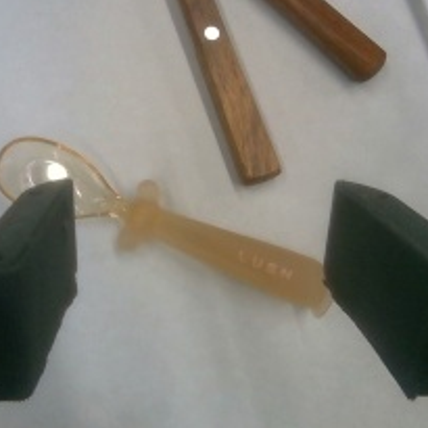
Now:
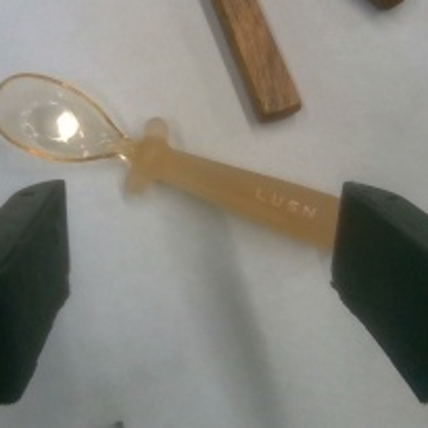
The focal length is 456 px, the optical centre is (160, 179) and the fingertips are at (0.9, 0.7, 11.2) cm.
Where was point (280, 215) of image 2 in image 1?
[260, 275]
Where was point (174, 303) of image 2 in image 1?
[161, 353]
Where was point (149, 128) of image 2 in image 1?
[141, 189]
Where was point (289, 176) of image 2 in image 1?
[268, 237]
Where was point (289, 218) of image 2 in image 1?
[268, 278]
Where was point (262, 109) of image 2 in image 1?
[245, 174]
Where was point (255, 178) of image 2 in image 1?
[237, 239]
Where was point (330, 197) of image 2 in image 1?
[306, 257]
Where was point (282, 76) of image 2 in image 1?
[265, 143]
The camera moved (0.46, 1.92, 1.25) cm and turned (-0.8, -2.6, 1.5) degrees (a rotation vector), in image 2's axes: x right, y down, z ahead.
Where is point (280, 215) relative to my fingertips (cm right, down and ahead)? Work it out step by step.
Same point in image 1: (260, 275)
Lens distortion: small
Corrected for the turn = (260, 275) rotated by (0.8, 2.6, -1.5) degrees = (284, 266)
Parallax in y = 266 - 215 = 51 px
Pixels from centre = 266 - 179 = 87 px
Depth = (focal length * move down - pixels from centre * move ahead) / parallax = (456 * 1.92 - 87 * 1.25) / 51 = (875.52 - 108.75) / 51 = 766.77 / 51 = 15.0 cm
Right of the camera = (x - centre x) * depth / focal length = (280 - 160) * 15.0 / 456 = 3.9 cm
Down from the camera = (y - centre y) * depth / focal length = (215 - 179) * 15.0 / 456 = 1.2 cm
Offset = (right, down, depth) - fingertips = (3.9, 1.2, 15.0) - (0.9, 0.7, 11.2) = (3.0, 0.5, 3.8) cm
If I closed now, would that point be between the fingertips? no
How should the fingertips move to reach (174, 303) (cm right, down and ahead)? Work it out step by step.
Same point in image 1: (161, 353)
Lens distortion: small
Corrected for the turn = (161, 353) rotated by (0.8, 2.6, -1.5) degrees = (186, 346)
Parallax in y = 346 - 303 = 43 px
Pixels from centre = 346 - 179 = 167 px
Depth = (focal length * move down - pixels from centre * move ahead) / parallax = (456 * 1.92 - 167 * 1.25) / 43 = (875.52 - 208.75) / 43 = 666.77 / 43 = 15.5 cm
Right of the camera = (x - centre x) * depth / focal length = (174 - 160) * 15.5 / 456 = 0.5 cm
Down from the camera = (y - centre y) * depth / focal length = (303 - 179) * 15.5 / 456 = 4.2 cm
Offset = (right, down, depth) - fingertips = (0.5, 4.2, 15.5) - (0.9, 0.7, 11.2) = (-0.4, 3.5, 4.3) cm
If I closed now, would that point be between the fingertips? no
